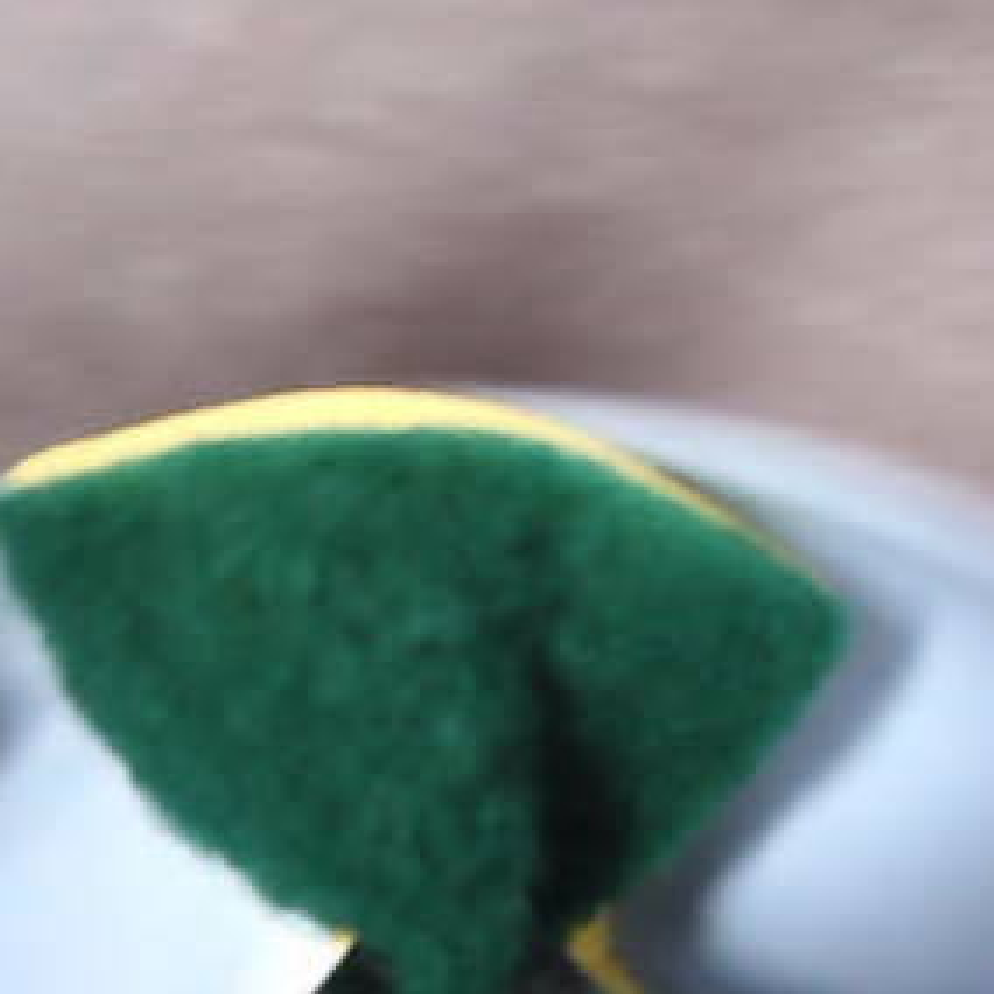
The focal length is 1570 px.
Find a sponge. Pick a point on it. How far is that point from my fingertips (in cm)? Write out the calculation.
Where the fingertips would meet: at (446, 961), depth ≈ 13.4 cm
Sponge: at (425, 652), depth ≈ 12.8 cm
Forward = object depth - fingertip depth = 12.8 - 13.4 = -0.6 cm
Right of the fingertips ≈ -0.2 cm
Down from the fingertips ≈ -2.6 cm
Distance = sqrt(forward^2 + right^2 + down^2) = sqrt((-0.6)^2 + (-0.2)^2 + (-2.6)^2) = 2.7 cm
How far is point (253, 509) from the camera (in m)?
0.14
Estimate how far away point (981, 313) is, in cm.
30.4
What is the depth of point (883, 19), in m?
0.33
